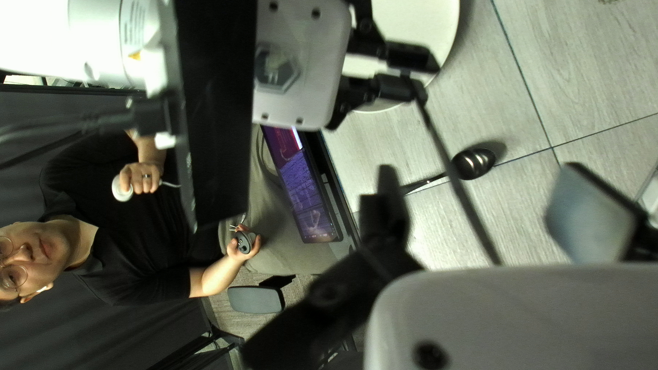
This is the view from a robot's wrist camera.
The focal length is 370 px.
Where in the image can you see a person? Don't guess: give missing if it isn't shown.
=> (123,226)
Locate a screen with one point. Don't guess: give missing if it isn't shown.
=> (301,185)
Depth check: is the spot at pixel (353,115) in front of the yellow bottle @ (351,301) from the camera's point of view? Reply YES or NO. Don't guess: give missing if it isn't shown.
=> missing
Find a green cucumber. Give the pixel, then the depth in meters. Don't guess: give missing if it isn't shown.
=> missing
